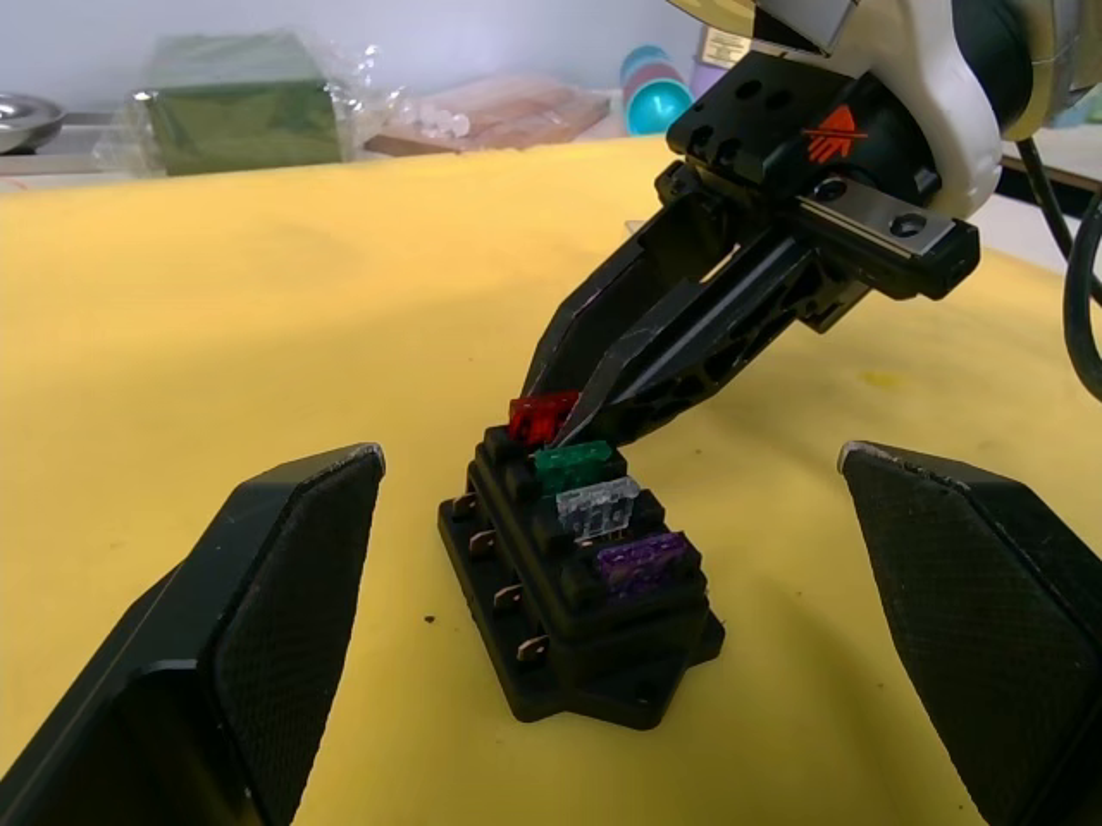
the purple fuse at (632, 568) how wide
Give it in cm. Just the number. 1.0
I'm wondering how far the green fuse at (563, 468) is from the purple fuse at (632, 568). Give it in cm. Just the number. 2.9
